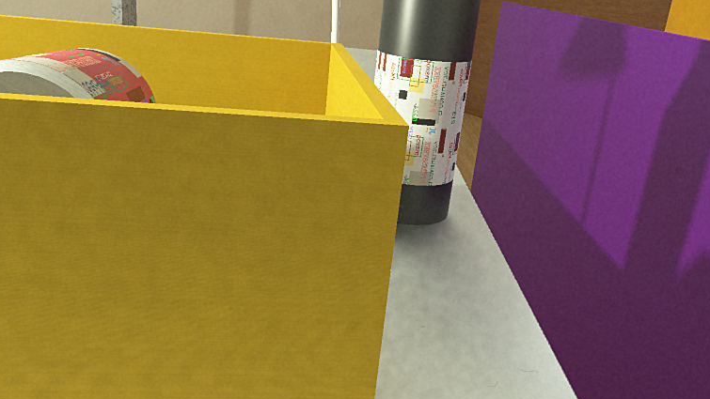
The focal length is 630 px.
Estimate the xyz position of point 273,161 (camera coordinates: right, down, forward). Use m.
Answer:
(-0.030, -0.014, 0.230)

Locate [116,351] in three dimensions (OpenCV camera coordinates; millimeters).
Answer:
(-94, 60, 249)

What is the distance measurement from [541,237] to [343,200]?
3.957 ft

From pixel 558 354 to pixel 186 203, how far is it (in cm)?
112.0

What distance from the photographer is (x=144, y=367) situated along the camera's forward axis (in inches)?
9.97

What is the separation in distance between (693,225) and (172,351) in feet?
2.42

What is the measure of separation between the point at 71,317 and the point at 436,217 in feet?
1.36

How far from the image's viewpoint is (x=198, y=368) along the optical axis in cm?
25.6

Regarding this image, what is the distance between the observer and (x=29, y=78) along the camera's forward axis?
0.24 metres

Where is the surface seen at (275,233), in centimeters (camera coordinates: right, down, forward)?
(-3.0, 1.3, 24.0)

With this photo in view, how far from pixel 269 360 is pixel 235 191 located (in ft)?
0.24

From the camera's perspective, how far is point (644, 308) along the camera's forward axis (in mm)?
900

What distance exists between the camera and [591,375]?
3.461ft

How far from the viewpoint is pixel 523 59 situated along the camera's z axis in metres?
1.63

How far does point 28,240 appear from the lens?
0.23 metres

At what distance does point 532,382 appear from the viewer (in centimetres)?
38.0

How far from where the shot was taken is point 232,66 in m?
0.46

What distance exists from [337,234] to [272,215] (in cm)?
2.6
